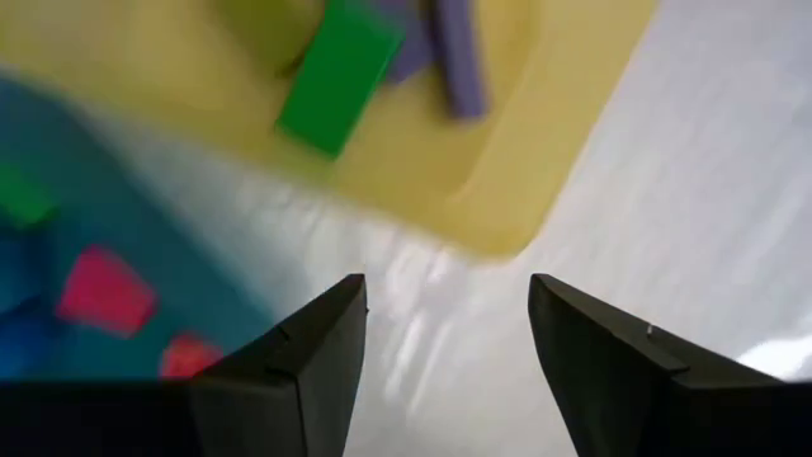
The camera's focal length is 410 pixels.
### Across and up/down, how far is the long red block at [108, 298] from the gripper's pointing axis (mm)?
Left 137 mm, down 32 mm

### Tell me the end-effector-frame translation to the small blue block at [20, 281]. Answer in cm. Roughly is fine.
Left 18 cm, down 3 cm, forward 6 cm

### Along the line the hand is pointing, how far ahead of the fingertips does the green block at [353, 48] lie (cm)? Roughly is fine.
Approximately 9 cm

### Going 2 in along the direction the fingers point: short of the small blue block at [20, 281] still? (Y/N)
Y

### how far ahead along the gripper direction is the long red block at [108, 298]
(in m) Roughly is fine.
Approximately 0.06 m

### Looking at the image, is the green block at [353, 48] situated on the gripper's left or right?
Left

